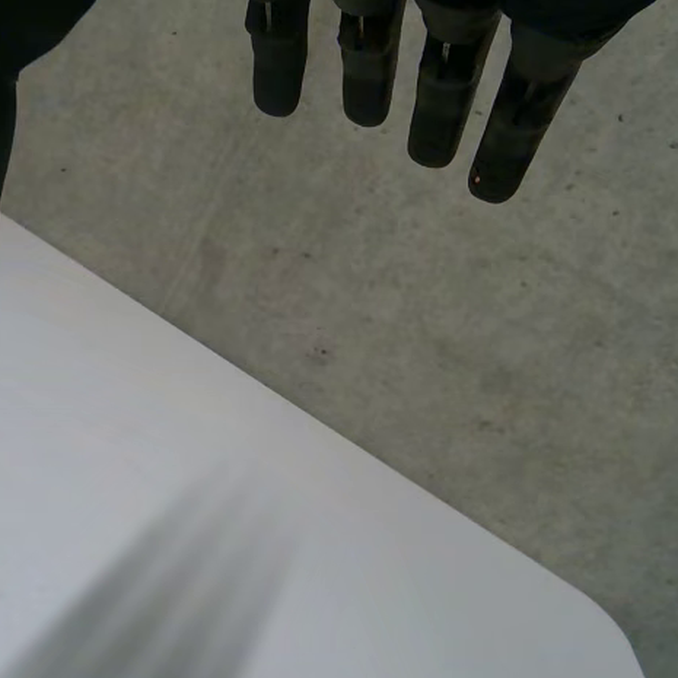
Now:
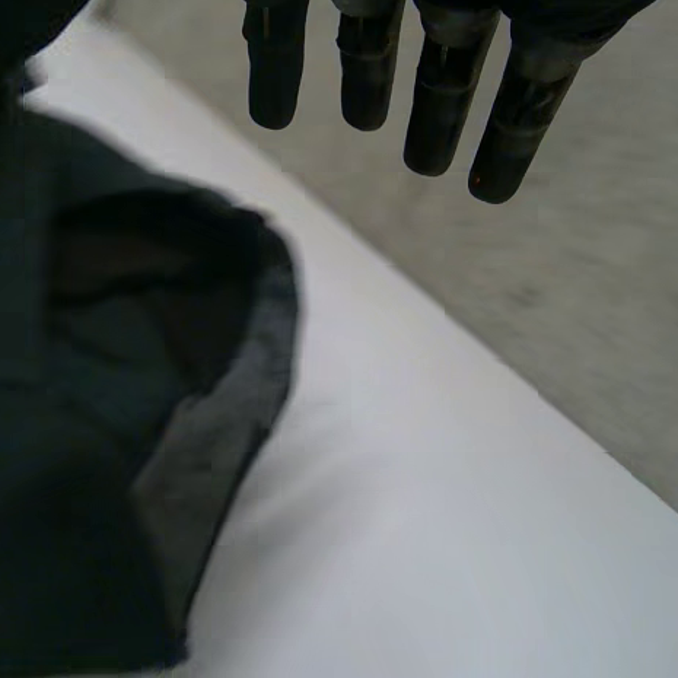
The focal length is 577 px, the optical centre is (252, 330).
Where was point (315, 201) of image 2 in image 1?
[120, 291]
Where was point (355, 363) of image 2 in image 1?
[174, 469]
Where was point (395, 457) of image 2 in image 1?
[221, 559]
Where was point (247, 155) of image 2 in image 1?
[44, 254]
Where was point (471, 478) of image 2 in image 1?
[292, 554]
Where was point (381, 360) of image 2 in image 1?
[199, 456]
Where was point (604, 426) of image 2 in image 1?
[401, 456]
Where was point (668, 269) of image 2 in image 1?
[423, 320]
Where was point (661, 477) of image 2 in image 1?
[450, 490]
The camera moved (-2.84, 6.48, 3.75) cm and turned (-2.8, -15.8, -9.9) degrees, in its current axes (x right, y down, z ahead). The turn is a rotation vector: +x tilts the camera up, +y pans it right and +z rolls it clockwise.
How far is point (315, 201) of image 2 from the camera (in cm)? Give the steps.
In image 1: (120, 291)
Lens distortion: small
Without the rotation = (120, 291) rotated by (2.8, 15.8, 9.9) degrees = (291, 256)
Shift in y = 256 - 201 = 55 px
Pixels from centre = 256 - 330 = -74 px
Depth = (focal length * move down - pixels from centre * move ahead) / shift = (577 * 6.48 - (-74) * 3.75) / 55 = (3738.96 - (-277.5)) / 55 = 4016.46 / 55 = 73.0 cm
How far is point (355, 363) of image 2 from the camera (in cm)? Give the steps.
In image 1: (174, 469)
Lens distortion: small
Without the rotation = (174, 469) rotated by (2.8, 15.8, 9.9) degrees = (313, 437)
Shift in y = 437 - 363 = 74 px
Pixels from centre = 437 - 330 = 107 px
Depth = (focal length * move down - pixels from centre * move ahead) / shift = (577 * 6.48 - 107 * 3.75) / 74 = (3738.96 - 401.25) / 74 = 3337.71 / 74 = 45.1 cm
